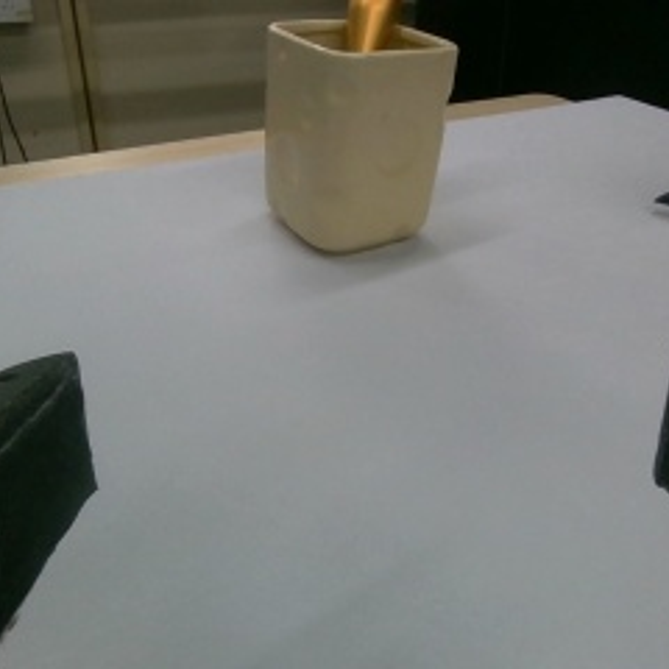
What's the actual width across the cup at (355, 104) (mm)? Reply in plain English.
The cup at (355, 104) measures 99 mm across.

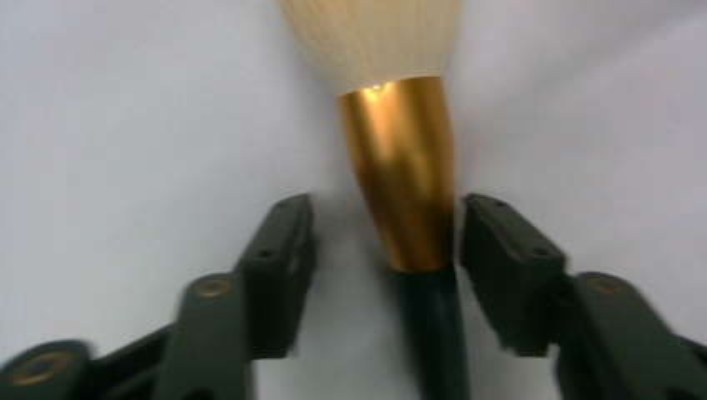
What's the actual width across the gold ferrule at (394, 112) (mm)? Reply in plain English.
The gold ferrule at (394, 112) measures 19 mm across.

